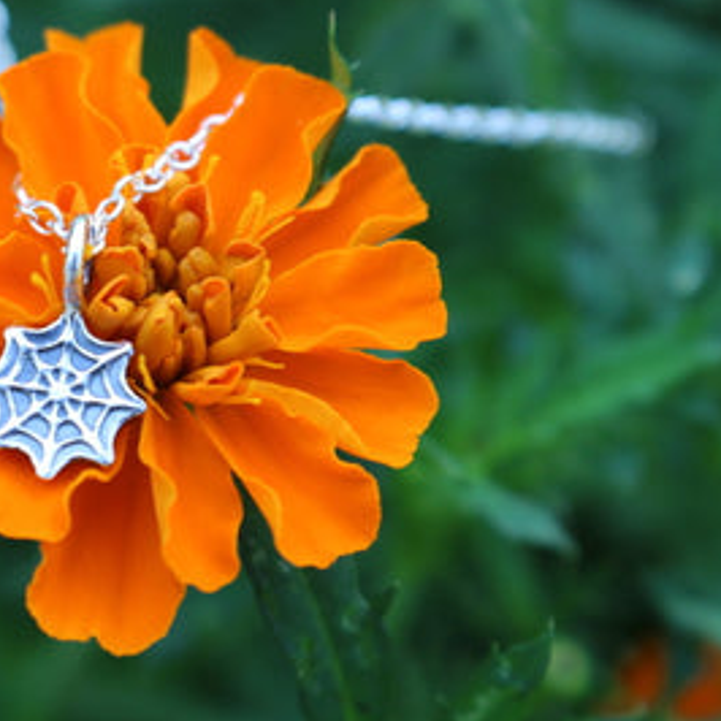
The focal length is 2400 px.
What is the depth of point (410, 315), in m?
0.144
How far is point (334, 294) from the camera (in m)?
0.146
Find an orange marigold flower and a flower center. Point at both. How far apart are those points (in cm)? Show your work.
Orange marigold flower: pixel (185, 313), depth ≈ 14.5 cm
Flower center: pixel (177, 291), depth ≈ 14.8 cm
Offset across the image ≈ 0.1 cm
Depth offset = 14.8 - 14.5 = 0.3 cm
Distance = √(offset across the image² + depth offset²) = √(0.1² + 0.3²) = 0.3 cm
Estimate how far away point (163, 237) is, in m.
0.149
